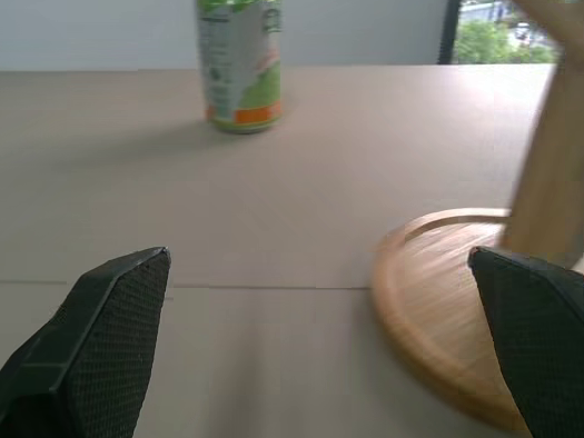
1. Give the depth of the surface at x=441, y=234 relative to the camera.
A. 232 millimetres
B. 426 millimetres
A
2. So how much further back is the surface at x=275, y=61 than the surface at x=266, y=396, then?
A. 101 millimetres
B. 400 millimetres
C. 51 millimetres
D. 201 millimetres
D
3. Which sits further from the lens, the surface at x=120, y=372 or the surface at x=377, y=390?
A. the surface at x=120, y=372
B. the surface at x=377, y=390
B
4. Compared with the surface at x=234, y=395, is the surface at x=535, y=328 closer to the camera?
A. No
B. Yes
B
